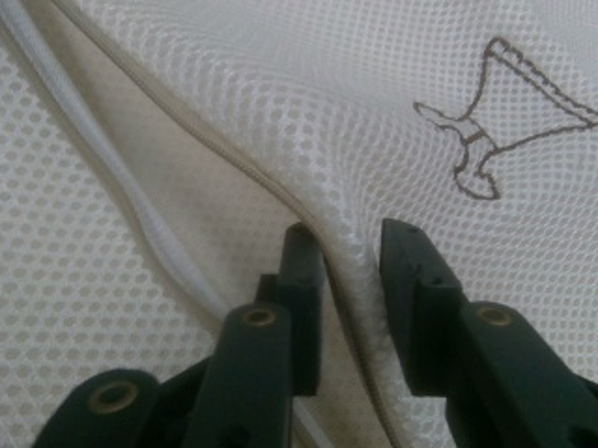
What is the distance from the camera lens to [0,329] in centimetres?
9.3

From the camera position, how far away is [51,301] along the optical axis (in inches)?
3.81

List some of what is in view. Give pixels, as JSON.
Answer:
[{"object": "small drawn emblem", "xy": [499, 122]}]

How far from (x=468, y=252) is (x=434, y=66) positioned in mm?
83

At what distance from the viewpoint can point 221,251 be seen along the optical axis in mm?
115

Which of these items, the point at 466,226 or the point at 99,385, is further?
the point at 466,226

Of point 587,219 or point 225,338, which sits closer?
point 225,338

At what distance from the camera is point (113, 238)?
106 millimetres

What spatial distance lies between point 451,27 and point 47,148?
6.50 inches

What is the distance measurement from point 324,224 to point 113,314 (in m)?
0.055

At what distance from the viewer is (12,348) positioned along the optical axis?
93 millimetres

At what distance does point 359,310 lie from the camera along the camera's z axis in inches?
3.77

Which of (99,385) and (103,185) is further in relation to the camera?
(103,185)

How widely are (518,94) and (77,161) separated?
0.568ft

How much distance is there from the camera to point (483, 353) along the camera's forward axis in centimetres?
6.1

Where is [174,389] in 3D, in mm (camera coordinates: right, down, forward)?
(-19, 25, 62)

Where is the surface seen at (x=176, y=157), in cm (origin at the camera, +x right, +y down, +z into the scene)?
(-3.4, -1.8, 11.4)

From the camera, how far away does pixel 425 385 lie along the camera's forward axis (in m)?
0.078
